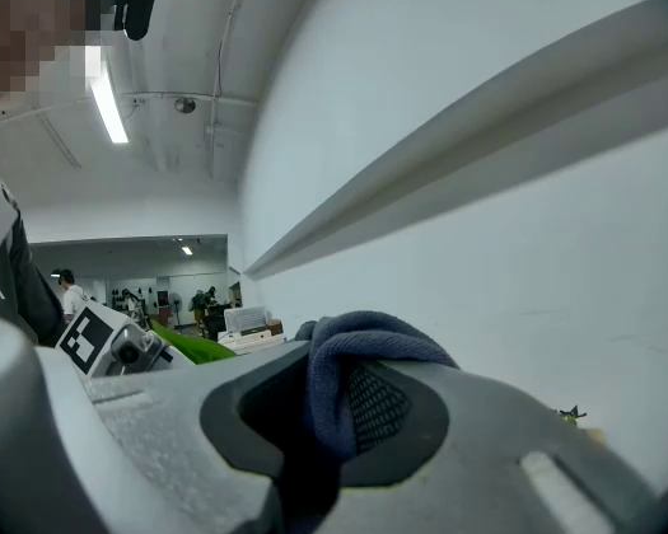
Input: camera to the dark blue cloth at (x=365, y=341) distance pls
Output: About 3.3 in
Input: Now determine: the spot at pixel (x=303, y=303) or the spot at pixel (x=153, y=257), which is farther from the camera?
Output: The spot at pixel (x=153, y=257)
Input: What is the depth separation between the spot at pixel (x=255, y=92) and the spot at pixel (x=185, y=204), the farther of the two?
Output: About 41.4 in
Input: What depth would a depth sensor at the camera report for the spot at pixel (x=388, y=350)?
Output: About 3.2 in
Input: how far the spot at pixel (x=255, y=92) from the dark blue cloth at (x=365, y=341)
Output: About 94.7 in
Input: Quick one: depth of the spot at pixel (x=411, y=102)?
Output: About 12.5 in
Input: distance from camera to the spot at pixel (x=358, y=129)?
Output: About 18.3 in
